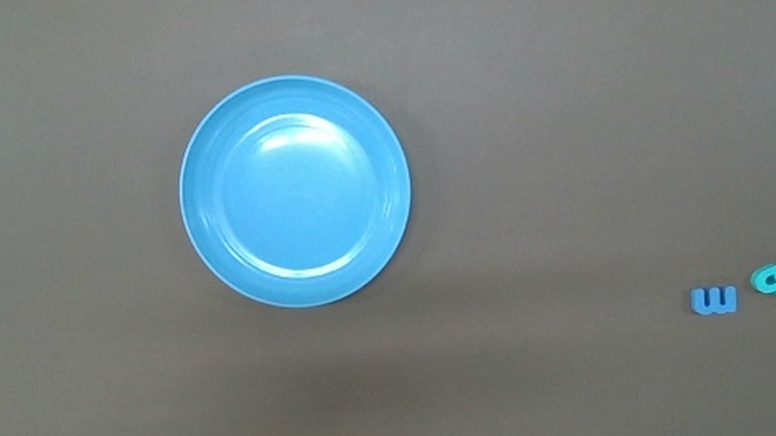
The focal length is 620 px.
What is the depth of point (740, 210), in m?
0.537
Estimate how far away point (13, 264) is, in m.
0.566
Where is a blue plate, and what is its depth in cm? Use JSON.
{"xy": [293, 182], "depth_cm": 54.3}
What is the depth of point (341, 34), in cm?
53.1
